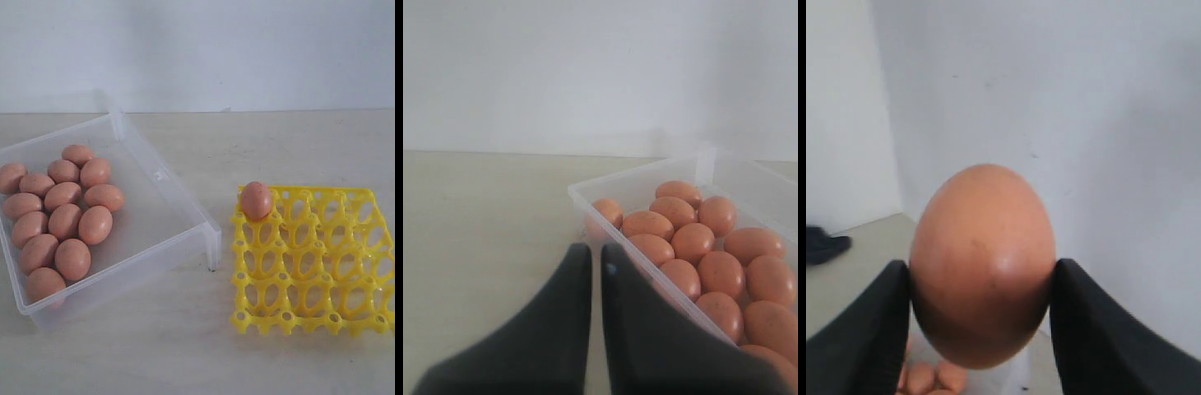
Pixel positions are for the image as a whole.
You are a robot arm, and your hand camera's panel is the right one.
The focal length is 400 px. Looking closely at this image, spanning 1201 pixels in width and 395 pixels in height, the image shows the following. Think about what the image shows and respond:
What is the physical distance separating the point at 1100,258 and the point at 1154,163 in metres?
0.168

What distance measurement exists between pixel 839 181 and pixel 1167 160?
30.83 inches

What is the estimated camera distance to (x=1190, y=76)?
0.405 m

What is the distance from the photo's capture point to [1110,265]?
0.562 m

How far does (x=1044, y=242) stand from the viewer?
0.357ft

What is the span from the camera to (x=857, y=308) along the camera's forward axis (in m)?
0.090

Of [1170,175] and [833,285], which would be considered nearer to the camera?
[1170,175]

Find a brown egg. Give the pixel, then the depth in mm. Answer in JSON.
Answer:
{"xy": [983, 239], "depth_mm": 99}

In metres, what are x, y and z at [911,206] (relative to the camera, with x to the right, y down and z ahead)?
(-0.242, 0.025, 1.061)

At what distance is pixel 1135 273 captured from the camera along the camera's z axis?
1.749 ft

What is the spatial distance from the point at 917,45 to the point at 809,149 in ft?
1.163

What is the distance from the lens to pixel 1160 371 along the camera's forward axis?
0.220ft

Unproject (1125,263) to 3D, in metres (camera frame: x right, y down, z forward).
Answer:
(0.158, 0.085, 0.541)

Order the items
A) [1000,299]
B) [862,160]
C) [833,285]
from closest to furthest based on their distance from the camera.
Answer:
1. [1000,299]
2. [833,285]
3. [862,160]

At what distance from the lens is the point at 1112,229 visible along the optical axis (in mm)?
544

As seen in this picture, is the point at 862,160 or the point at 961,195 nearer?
the point at 961,195

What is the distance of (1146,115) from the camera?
0.456 m

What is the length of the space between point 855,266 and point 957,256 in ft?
2.819
